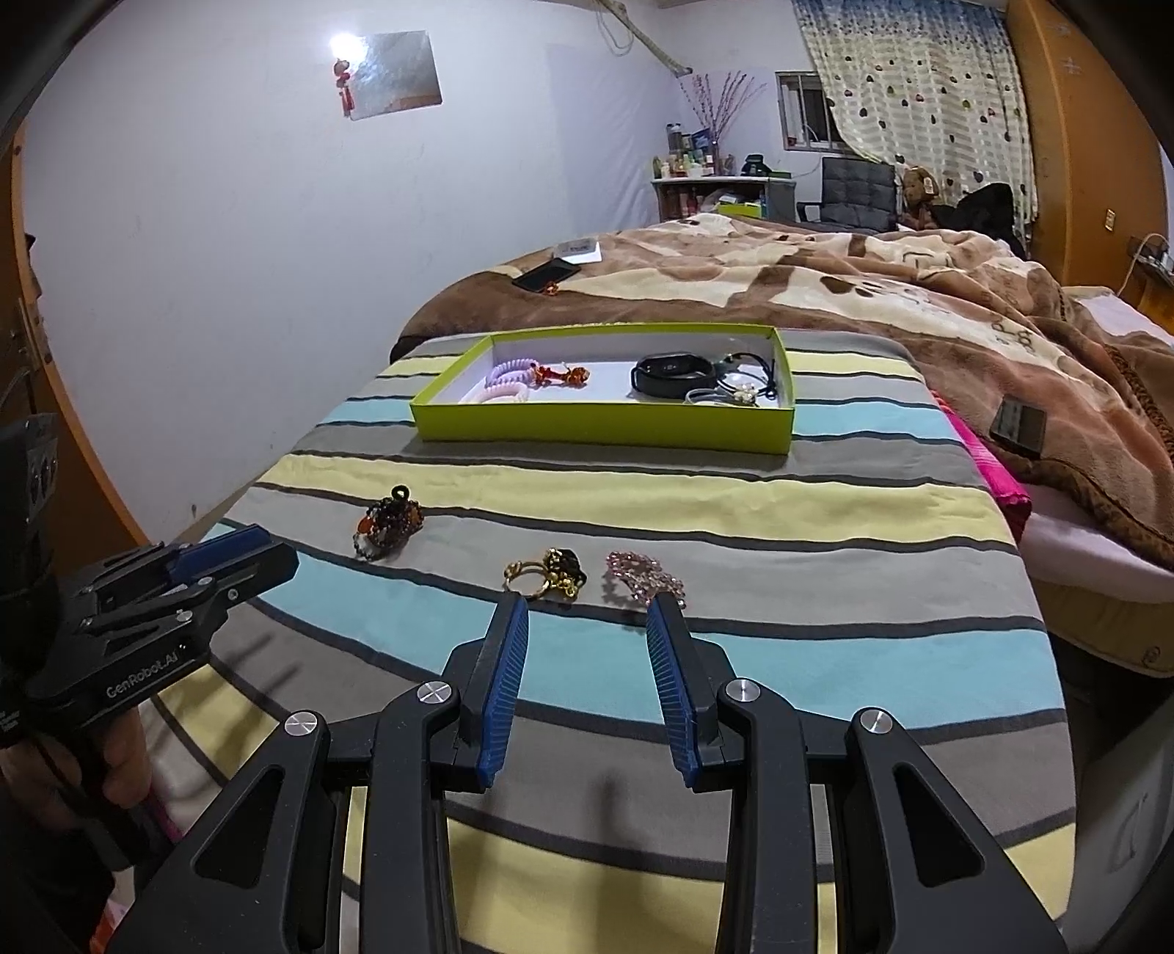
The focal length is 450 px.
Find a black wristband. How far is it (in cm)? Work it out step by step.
Location: (682, 379)
Opposite edges: (631, 376), (716, 376)
Size in the image = 716 - 631 = 85 px
True size ≈ 6.6 cm
Distance from the camera = focal length · true size / size in the image = 450 · 6.6 / 85 = 34.9 cm
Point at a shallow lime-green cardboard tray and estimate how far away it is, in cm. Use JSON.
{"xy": [569, 422], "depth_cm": 29.7}
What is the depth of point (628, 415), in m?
0.281
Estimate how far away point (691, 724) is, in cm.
7.1
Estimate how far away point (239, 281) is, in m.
1.020
